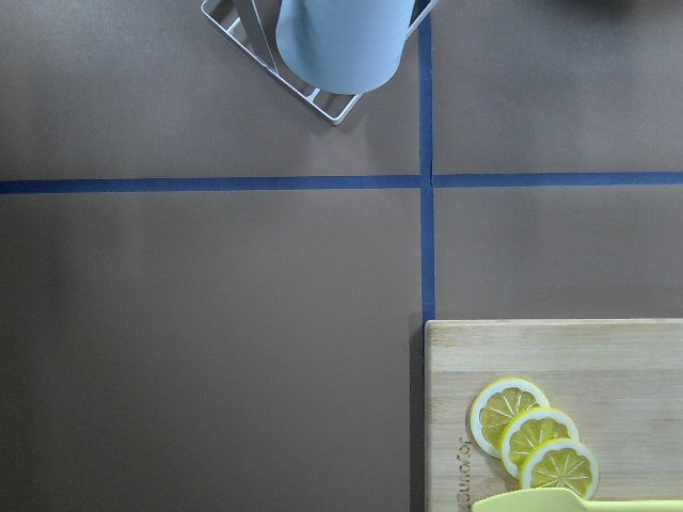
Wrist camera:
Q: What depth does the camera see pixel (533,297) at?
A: approximately 0.377 m
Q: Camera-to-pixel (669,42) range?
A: approximately 0.379 m
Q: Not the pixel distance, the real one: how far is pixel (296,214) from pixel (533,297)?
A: approximately 0.190 m
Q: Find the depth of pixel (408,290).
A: approximately 0.377 m
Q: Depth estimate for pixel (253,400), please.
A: approximately 0.375 m
